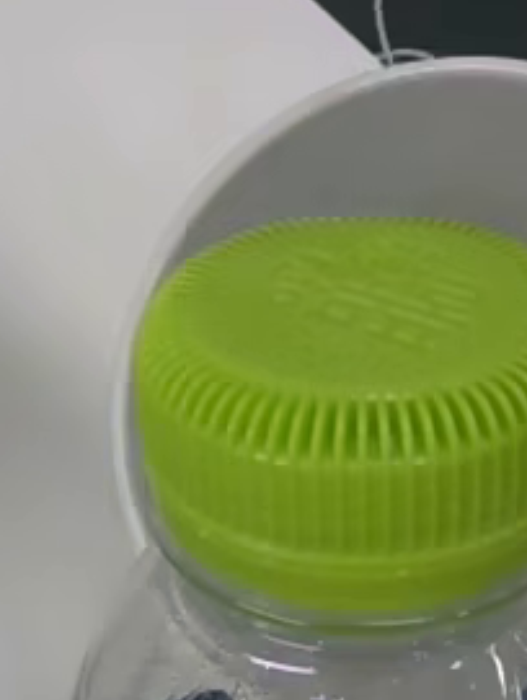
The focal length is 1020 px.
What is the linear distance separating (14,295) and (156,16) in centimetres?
20.2

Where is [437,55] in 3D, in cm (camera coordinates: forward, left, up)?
(141.5, -24.4, 41.1)

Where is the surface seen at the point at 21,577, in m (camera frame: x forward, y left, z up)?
(0.628, 0.144, -0.138)

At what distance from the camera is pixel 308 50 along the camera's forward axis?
61.8cm

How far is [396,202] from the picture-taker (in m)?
0.378

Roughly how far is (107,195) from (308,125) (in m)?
0.348

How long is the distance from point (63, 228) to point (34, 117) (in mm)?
87

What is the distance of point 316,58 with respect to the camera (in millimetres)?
614

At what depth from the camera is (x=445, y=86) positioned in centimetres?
31.8

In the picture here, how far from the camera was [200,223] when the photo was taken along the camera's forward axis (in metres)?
0.344

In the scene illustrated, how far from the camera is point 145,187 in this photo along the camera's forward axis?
0.650 m

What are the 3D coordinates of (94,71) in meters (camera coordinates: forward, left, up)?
(0.689, 0.109, 0.182)

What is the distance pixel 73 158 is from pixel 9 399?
160mm

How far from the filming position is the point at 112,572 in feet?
1.973

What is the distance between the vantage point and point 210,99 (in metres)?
0.642

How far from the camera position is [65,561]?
2.022 feet
